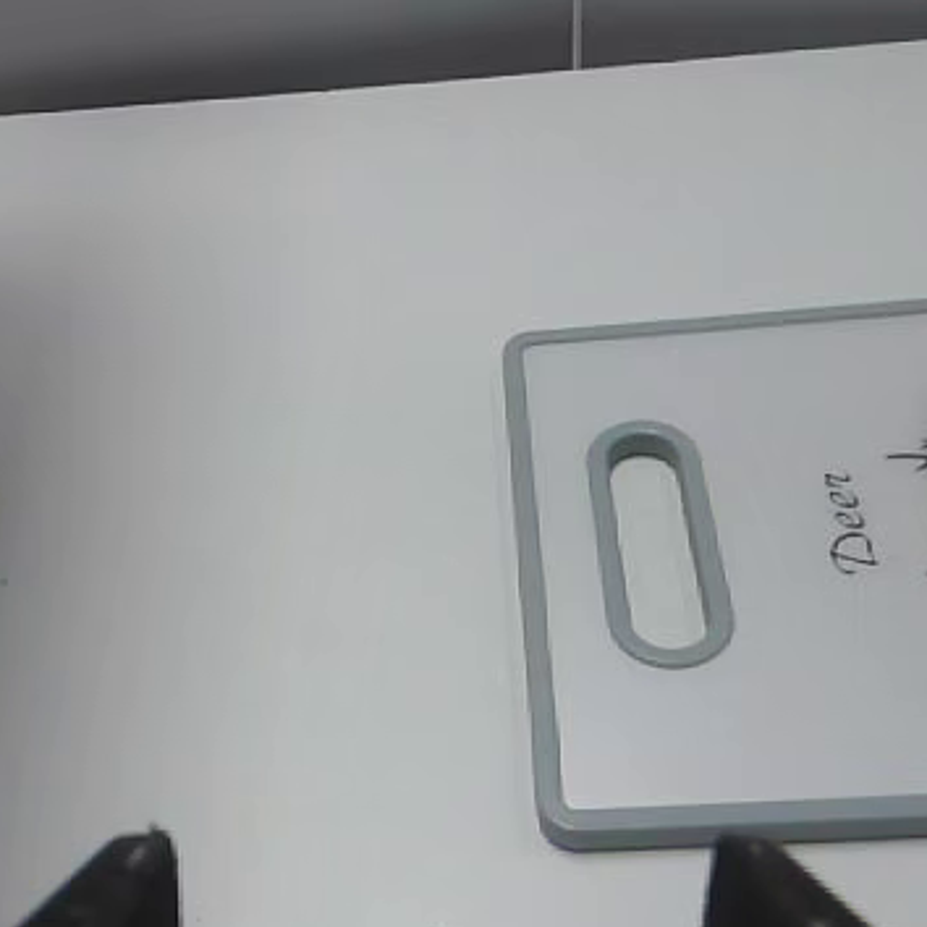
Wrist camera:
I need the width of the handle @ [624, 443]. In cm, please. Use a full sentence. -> To grasp the handle @ [624, 443], the gripper must open about 4.0 cm.
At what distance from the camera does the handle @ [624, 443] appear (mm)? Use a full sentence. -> The estimated depth of the handle @ [624, 443] from the camera is 475 mm.
